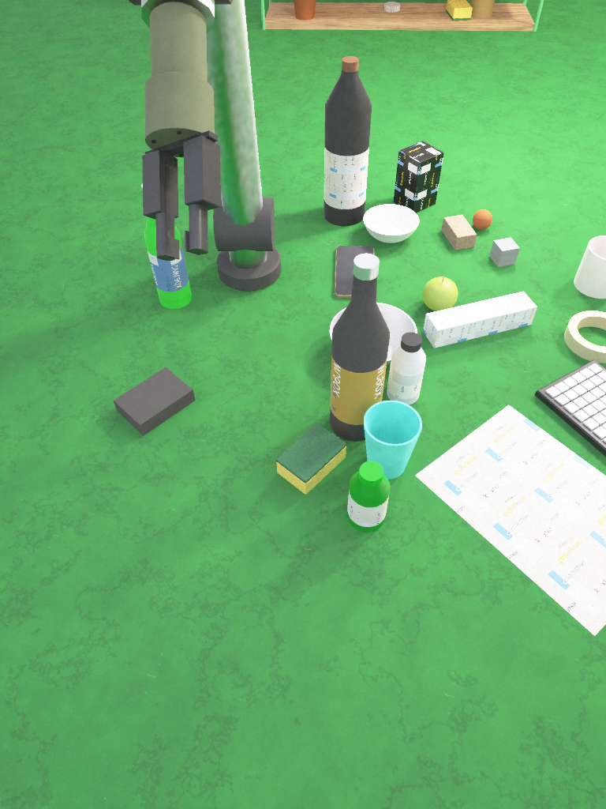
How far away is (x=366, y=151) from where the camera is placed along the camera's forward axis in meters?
1.190

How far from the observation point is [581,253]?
1218 mm

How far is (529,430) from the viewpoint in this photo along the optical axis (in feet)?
3.053

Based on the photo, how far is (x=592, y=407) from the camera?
93.7 centimetres

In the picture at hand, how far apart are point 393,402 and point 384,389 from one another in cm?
14.6

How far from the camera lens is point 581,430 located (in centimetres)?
91.5

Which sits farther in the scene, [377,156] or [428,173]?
[377,156]

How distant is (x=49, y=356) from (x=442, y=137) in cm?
109.9

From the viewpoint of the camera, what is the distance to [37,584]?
78.2cm

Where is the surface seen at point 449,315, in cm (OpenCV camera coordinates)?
(25.0, -15.1, 104.2)

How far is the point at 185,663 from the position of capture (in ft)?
2.348

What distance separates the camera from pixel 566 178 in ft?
4.612

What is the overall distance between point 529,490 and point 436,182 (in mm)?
737

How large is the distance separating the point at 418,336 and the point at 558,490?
0.293 m

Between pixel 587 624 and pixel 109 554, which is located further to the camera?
pixel 109 554

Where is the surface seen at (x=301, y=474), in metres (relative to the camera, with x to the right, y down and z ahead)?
(-0.002, 0.096, 0.843)

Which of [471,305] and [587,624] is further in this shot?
[471,305]
